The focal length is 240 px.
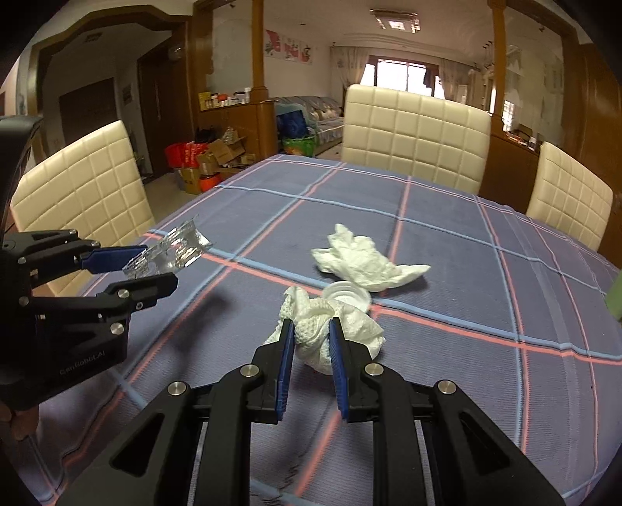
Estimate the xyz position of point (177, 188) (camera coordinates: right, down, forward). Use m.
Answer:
(-1.597, -0.907, 2.447)

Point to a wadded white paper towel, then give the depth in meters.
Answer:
(322, 323), 0.123 meters

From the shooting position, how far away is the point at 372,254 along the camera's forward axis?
20.7 centimetres

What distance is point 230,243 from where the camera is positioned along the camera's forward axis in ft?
0.882

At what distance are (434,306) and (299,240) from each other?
16.1 centimetres

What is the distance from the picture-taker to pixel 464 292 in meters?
0.208

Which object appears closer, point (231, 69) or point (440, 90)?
point (231, 69)

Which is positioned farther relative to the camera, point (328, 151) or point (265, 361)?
point (328, 151)

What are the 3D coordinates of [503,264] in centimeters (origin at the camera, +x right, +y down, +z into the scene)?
(25.5, 0.0, 24.1)

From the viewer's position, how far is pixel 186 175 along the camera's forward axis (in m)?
2.180

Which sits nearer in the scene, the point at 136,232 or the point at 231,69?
the point at 136,232

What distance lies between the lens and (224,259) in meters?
0.247

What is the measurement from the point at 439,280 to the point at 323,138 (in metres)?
3.367

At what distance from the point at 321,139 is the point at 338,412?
3.355 m

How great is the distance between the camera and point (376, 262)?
0.206 meters

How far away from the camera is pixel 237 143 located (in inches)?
79.39

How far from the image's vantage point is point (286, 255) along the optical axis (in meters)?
0.251

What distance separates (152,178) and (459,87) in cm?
617.0
